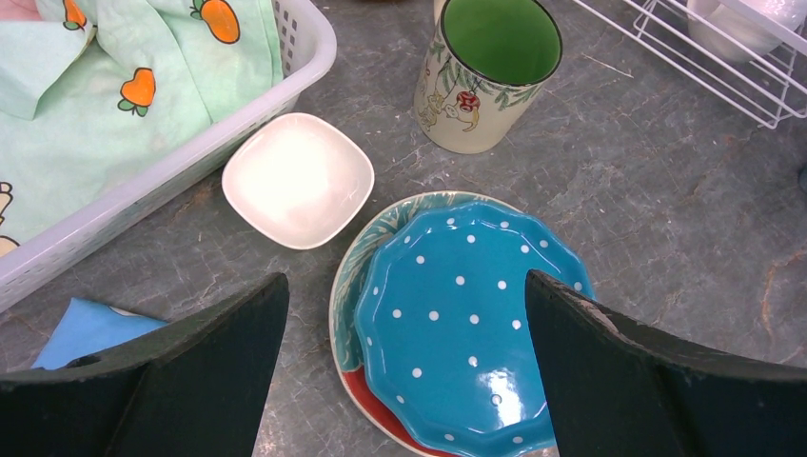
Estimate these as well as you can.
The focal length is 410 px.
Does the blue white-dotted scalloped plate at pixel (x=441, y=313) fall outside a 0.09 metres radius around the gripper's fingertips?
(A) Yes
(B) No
A

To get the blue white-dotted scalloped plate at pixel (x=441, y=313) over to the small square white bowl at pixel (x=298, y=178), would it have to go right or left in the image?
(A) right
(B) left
B

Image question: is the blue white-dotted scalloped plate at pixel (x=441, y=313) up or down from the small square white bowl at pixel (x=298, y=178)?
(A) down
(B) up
A

